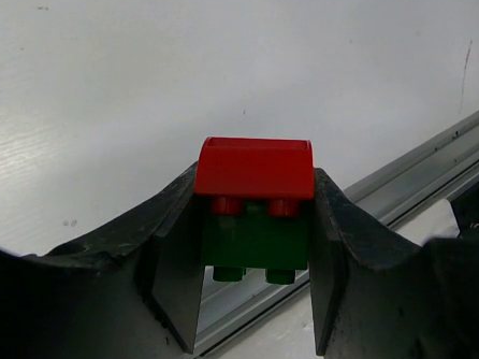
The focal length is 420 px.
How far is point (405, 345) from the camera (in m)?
0.05
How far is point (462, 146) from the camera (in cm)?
52.6
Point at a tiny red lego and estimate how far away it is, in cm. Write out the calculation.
Pixel: (257, 181)
Edges: (251, 267), (256, 139)
Apparent span = √((256 - 251)² + (267 - 139)²) = 128 px
Real span ≈ 3.8 cm
Depth = focal length · real span / apparent span = 420 · 3.8 / 128 = 12.5 cm
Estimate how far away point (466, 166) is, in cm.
52.4
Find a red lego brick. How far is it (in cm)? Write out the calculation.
Pixel: (237, 168)
Edges: (197, 167), (312, 171)
Apparent span = √((312 - 197)² + (171 - 167)²) = 115 px
Real span ≈ 3.3 cm
Depth = focal length · real span / apparent span = 420 · 3.3 / 115 = 12.1 cm
